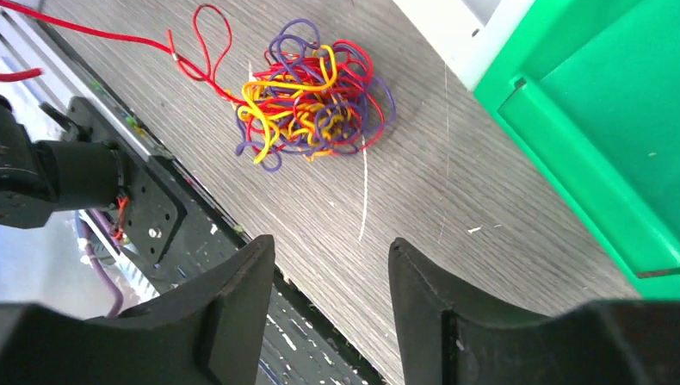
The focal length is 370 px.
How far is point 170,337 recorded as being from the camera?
0.059 meters

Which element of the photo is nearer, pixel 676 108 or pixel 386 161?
pixel 676 108

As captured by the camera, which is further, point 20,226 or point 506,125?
point 20,226

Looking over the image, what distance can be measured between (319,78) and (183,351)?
175mm

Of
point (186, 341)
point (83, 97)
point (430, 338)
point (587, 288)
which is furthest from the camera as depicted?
point (83, 97)

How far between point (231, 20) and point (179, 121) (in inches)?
3.87

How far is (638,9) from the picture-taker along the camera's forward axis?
16.8 cm

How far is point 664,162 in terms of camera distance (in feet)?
0.550

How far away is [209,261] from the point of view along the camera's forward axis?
31.7 cm

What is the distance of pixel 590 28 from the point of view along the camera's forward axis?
0.519 ft

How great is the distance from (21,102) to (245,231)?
38.9cm

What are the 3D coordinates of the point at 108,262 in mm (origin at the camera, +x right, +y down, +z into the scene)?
(-246, 74, 387)

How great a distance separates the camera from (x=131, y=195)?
349 mm

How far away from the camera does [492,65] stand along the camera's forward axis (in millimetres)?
159

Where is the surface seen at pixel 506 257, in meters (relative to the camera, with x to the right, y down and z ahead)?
(0.092, 0.036, 0.204)

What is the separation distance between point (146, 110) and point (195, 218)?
117mm

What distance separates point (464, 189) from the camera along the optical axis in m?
0.213

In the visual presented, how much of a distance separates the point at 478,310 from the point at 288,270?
0.707 ft

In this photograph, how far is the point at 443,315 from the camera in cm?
7.7

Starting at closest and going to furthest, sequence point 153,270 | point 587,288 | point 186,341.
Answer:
point 186,341, point 587,288, point 153,270

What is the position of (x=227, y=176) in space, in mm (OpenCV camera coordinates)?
(-91, -12, 302)

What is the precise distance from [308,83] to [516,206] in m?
0.133

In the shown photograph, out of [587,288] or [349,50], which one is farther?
[349,50]
